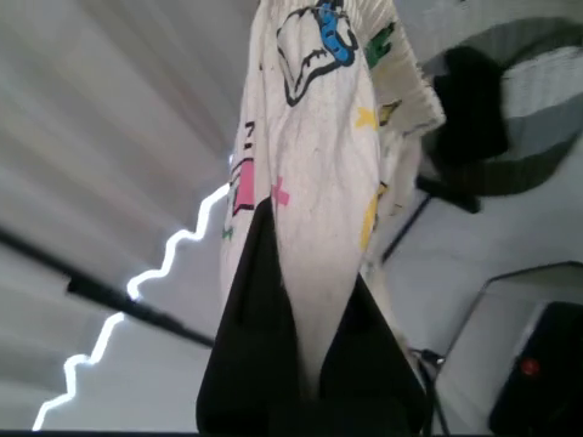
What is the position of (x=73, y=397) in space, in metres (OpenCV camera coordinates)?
(-0.735, 0.606, 1.254)

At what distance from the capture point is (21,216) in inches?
38.98

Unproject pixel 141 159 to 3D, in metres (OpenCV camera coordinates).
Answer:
(-0.459, -0.180, 1.169)

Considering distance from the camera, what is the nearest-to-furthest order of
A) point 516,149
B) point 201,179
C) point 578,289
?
point 578,289 → point 516,149 → point 201,179

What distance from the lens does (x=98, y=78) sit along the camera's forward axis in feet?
3.187

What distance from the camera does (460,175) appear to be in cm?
107.5

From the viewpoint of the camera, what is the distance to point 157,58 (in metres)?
1.062

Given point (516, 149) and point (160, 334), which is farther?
point (160, 334)

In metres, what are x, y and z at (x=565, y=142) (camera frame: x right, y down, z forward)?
(0.622, -0.174, 0.958)

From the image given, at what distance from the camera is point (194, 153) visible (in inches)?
51.15

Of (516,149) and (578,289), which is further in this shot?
(516,149)

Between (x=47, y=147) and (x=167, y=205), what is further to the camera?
(x=167, y=205)

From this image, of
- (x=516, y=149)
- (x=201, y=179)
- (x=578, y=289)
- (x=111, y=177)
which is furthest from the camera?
(x=201, y=179)

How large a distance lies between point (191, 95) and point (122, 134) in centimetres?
24.8

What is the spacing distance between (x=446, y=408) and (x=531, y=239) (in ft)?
1.806

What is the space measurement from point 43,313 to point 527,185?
1431 millimetres

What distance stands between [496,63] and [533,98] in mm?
135

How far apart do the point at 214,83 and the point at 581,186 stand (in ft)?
3.473

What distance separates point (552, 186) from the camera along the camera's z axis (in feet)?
3.666

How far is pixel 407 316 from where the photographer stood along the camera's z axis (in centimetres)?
107.2

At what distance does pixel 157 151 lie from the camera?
1200 mm

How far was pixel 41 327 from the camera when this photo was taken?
3.832ft

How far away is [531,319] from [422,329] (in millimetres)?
321
